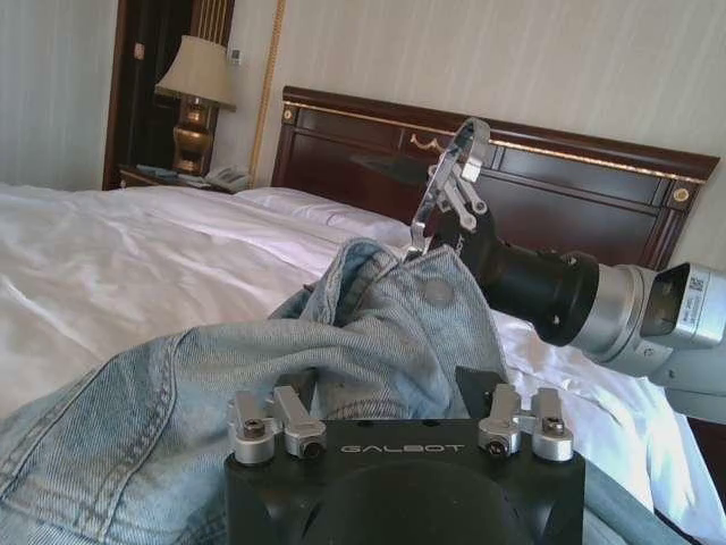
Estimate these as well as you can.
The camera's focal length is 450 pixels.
the point at (36,120) camera distance	10.0 ft
camera proximity the point at (496,128) vs the point at (659,179)	the point at (659,179)
the point at (102,324) distance from viewpoint	2.1 ft
camera-to-point at (650,466) distance	2.5 ft
farther from viewpoint the point at (472,65) vs the point at (598,57)	the point at (472,65)
